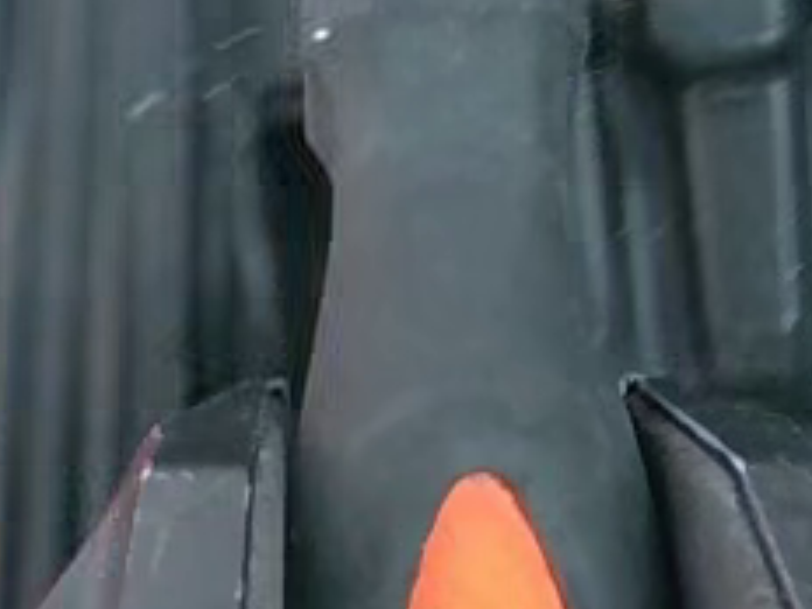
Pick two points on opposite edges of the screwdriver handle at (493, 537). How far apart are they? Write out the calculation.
True size ≈ 2.0 cm
Edges: (295, 537), (656, 537)
Apparent size = 656 - 295 = 361 px
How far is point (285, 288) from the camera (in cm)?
11.7
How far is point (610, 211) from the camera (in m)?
0.11
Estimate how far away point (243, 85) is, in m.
0.12
